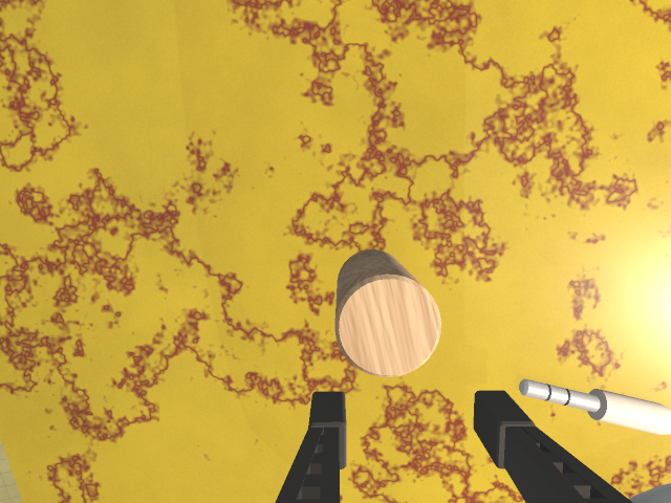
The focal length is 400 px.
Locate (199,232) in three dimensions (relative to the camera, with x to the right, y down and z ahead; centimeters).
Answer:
(-5.3, -0.8, 15.7)

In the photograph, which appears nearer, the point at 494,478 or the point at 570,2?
the point at 570,2

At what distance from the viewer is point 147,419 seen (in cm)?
16.7

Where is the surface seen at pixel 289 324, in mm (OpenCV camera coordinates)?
(-18, 29, 161)

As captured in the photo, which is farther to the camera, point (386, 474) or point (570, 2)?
point (386, 474)

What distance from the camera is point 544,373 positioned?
162mm

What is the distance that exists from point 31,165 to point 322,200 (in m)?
0.113

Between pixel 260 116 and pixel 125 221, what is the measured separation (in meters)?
0.067

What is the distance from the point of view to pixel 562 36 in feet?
0.481

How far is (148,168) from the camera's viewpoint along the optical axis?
0.507ft

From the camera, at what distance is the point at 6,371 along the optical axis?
0.542 ft

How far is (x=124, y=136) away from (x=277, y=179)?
0.198 feet

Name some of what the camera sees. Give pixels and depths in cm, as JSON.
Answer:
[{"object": "cylinder", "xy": [384, 315], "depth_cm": 10.2}, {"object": "plug", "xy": [605, 407], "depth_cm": 15.2}]

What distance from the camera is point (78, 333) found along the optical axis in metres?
0.163

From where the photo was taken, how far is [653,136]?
0.150 meters

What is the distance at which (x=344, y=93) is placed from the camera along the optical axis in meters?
0.150

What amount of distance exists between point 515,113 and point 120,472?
0.704 feet
